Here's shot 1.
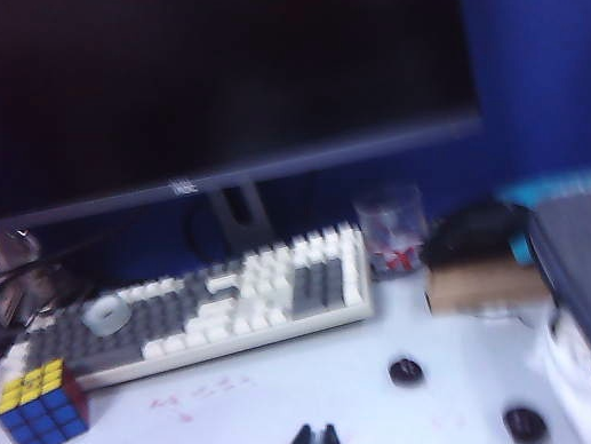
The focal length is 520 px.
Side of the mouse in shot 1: right.
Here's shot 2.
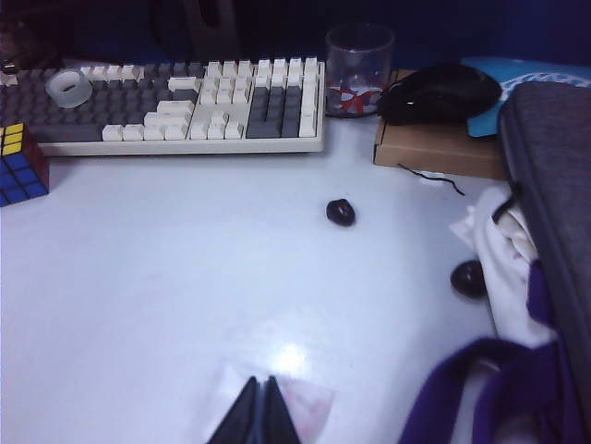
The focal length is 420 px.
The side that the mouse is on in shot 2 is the right.
